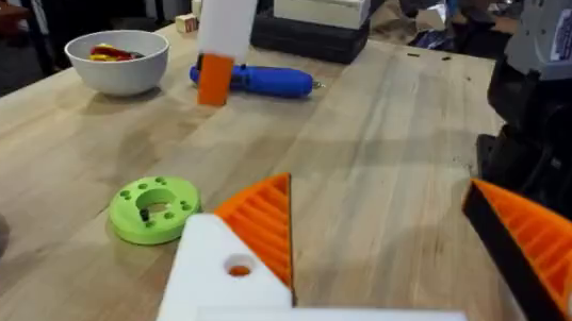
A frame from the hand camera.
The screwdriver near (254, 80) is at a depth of 64 cm.
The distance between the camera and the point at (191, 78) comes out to 66 cm.
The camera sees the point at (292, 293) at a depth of 13 cm.
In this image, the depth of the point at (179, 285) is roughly 12 cm.
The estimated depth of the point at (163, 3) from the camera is 308 cm.
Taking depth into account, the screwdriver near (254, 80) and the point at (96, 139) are 25 cm apart.
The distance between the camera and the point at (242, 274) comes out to 14 cm.
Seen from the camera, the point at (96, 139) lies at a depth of 52 cm.
